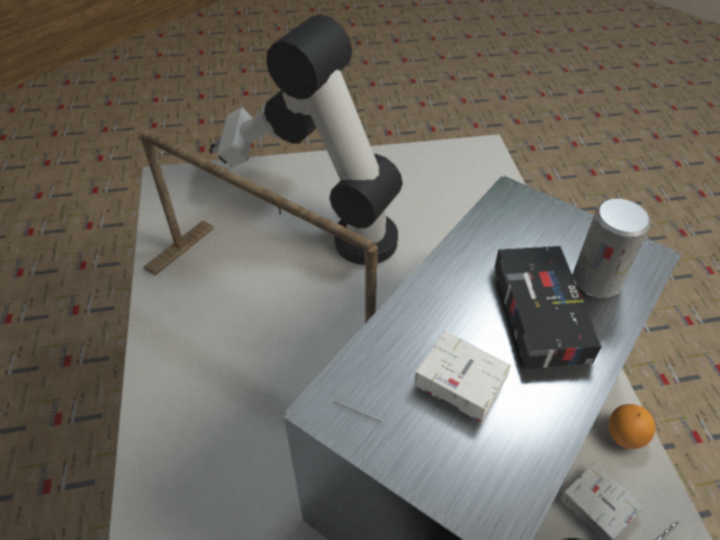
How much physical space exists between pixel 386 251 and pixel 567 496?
1.845 ft

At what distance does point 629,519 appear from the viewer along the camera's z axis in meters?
0.888

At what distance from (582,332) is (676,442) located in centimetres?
136.9

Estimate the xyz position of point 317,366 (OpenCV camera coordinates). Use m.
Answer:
(-0.073, 0.168, 1.105)

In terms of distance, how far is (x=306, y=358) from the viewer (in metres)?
1.116

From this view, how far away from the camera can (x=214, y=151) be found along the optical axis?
1353 mm

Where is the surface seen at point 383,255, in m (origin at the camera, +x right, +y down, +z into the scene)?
(0.047, -0.028, 1.252)

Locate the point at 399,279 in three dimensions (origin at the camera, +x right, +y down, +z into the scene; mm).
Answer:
(79, 19, 1239)

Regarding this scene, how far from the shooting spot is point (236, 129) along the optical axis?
4.286ft

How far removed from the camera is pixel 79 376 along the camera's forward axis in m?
2.007

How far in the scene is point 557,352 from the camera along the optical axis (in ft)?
2.355

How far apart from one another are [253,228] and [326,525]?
663 mm

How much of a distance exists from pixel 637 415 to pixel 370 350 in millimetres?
485

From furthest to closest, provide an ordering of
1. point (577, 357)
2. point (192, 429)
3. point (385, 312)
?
point (192, 429), point (385, 312), point (577, 357)

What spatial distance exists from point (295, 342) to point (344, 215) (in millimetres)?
256

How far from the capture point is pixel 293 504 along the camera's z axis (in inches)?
37.09

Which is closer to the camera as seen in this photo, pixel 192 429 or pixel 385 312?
pixel 385 312

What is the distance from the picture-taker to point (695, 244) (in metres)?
2.385

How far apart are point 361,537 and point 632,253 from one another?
0.493m

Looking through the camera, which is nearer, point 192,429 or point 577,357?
point 577,357

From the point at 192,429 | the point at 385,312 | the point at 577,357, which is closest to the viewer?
the point at 577,357

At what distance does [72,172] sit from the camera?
2664 millimetres
